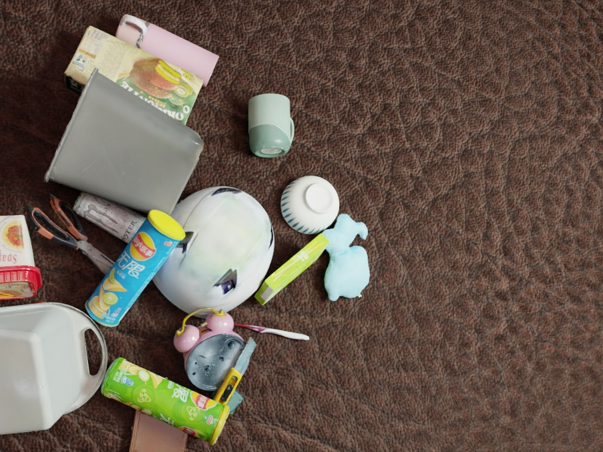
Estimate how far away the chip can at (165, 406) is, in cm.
105.5
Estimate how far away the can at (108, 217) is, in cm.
111.6
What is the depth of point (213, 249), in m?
1.035
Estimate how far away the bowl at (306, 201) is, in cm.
120.9
